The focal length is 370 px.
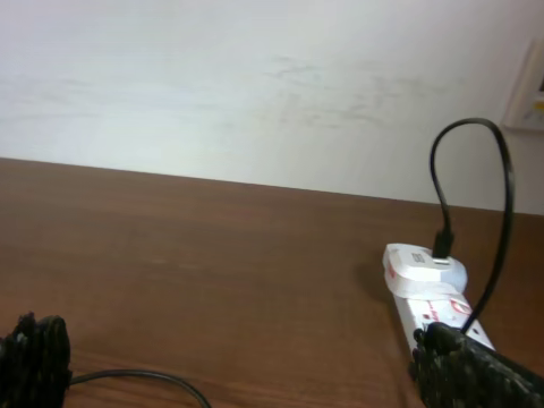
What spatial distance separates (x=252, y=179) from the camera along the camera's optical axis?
635mm

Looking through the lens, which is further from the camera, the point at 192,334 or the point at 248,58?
the point at 248,58

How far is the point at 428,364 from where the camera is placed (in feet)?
0.31

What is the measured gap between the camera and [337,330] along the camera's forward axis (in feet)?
1.16

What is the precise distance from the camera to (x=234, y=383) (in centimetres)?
28.8

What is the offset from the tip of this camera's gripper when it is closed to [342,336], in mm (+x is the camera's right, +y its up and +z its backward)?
(72, -89, -253)

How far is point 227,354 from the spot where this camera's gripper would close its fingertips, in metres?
0.24

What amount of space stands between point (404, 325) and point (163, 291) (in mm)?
239

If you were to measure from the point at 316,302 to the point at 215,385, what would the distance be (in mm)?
141

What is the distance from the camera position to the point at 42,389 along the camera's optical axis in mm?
81

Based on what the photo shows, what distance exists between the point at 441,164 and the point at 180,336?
19.24 inches

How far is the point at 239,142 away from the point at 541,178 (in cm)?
48.6

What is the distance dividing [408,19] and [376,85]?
0.308 feet

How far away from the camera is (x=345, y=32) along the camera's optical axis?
1.732ft

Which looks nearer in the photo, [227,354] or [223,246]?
[227,354]

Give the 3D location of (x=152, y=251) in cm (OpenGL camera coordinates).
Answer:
(-14.5, -5.7, -43.5)

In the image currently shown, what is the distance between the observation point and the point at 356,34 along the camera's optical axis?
1.735 ft

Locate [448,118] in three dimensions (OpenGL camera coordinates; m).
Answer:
(0.267, 0.130, -0.575)

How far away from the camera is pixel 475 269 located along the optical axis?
1.554 ft

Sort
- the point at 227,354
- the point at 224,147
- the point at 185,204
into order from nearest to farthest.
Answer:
the point at 227,354
the point at 185,204
the point at 224,147

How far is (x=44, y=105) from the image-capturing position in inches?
23.34

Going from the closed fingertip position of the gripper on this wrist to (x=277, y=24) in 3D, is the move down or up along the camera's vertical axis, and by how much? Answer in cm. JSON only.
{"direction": "up", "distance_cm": 29.2}

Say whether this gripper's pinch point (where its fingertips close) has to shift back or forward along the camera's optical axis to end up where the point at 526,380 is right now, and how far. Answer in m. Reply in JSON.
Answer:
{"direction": "back", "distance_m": 0.028}

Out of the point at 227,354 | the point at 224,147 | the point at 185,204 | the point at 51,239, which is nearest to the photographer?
the point at 227,354

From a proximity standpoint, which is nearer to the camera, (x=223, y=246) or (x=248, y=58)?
(x=223, y=246)

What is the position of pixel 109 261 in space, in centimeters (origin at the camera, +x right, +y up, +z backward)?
(-18.6, -6.5, -40.8)

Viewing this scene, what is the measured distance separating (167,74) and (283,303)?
397 mm
